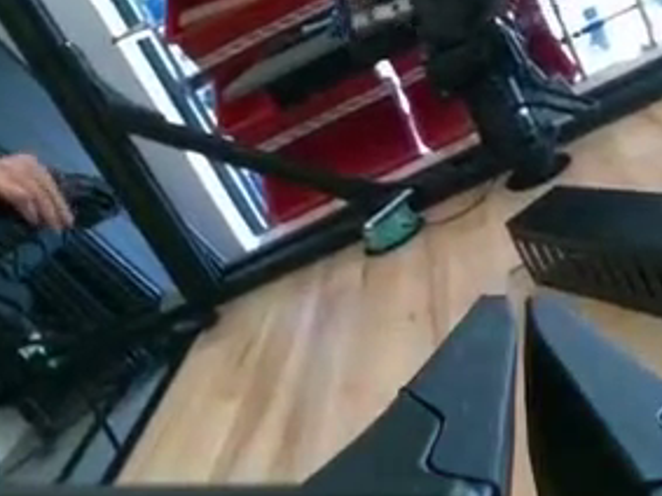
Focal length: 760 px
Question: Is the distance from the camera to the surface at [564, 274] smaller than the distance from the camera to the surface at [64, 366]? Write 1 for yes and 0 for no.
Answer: 1

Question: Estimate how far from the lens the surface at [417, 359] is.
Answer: Approximately 51.0 centimetres.

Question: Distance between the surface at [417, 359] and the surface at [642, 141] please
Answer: About 30.3 centimetres apart.

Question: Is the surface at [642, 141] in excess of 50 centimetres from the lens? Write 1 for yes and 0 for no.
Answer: 1

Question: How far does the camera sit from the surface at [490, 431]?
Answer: Its depth is about 6.5 centimetres.

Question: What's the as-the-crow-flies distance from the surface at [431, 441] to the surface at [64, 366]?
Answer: Close to 89.4 centimetres.

